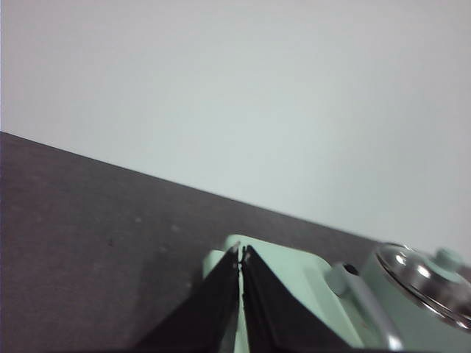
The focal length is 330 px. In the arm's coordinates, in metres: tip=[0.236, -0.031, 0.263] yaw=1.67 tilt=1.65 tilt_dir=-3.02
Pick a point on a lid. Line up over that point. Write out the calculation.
Lid: at (427, 277)
Going straight down, the gripper lands: below the image
Error right in the image ≈ 0.285 m
Error up in the image ≈ 0.267 m
Image right, in the arm's axes = (cos(yaw), sin(yaw)) = (cos(1.67), sin(1.67)) = (-0.099, 0.995)
Image up, in the arm's axes = (-sin(yaw), cos(yaw)) = (-0.995, -0.099)
Move = error right × image right + error up × image up = 0.285 × (-0.099, 0.995) + 0.267 × (-0.995, -0.099) = (-0.294, 0.257) m
Target = tip + move = (0.236, -0.031) + (-0.294, 0.257) = (-0.058, 0.226) m
Distance to move = √((-0.294)² + 0.257²) = 0.390 m
Lined up before the move (within 0.02 m)? 0.390 ≥ 0.02, so no
